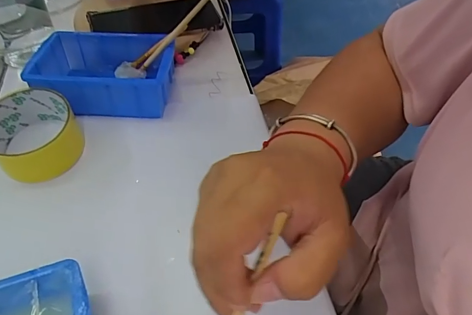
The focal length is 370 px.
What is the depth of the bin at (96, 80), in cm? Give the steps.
Edges: (20, 73), (172, 78)
Actual span: about 16.9 cm
Apparent span = sqrt((172 - 20)^2 + (78 - 73)^2) = 152 px
Depth = focal length * actual span / apparent span = 370 * 16.9 / 152 = 41.1 cm
